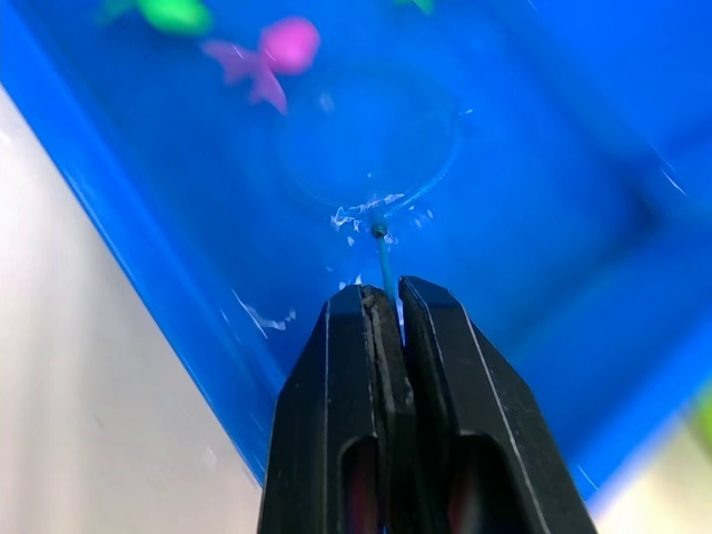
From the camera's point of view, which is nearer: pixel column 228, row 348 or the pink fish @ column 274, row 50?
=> pixel column 228, row 348
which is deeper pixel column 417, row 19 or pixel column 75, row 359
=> pixel column 417, row 19
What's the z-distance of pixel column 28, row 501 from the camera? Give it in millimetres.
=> approximately 136 mm
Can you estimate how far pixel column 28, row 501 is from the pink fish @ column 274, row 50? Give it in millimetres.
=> approximately 173 mm
